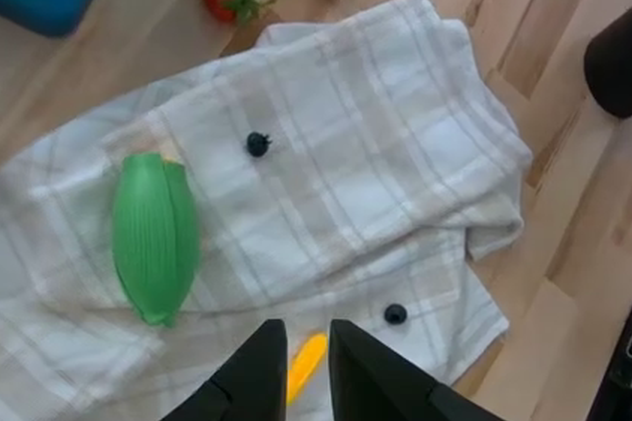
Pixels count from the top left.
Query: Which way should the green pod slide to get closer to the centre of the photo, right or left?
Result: right
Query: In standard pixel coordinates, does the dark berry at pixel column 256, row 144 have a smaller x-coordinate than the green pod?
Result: no
